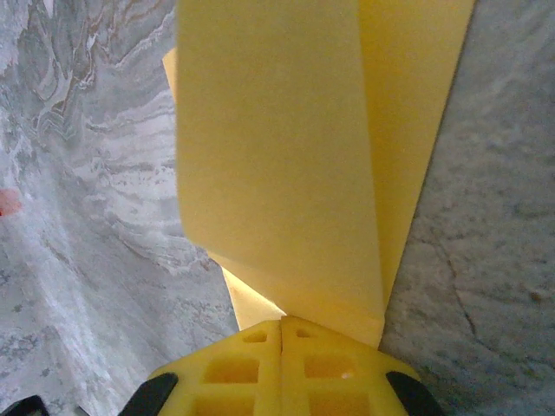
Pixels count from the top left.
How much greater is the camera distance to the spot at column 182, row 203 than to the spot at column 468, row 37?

64 millimetres.

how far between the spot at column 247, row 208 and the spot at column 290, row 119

28 millimetres.

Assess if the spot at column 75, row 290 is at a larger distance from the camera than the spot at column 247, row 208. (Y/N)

Y.

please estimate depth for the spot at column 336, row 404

59 millimetres.

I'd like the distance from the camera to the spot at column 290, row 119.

69 millimetres.

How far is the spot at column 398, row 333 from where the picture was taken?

70 millimetres.

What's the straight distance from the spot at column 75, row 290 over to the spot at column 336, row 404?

272 millimetres.

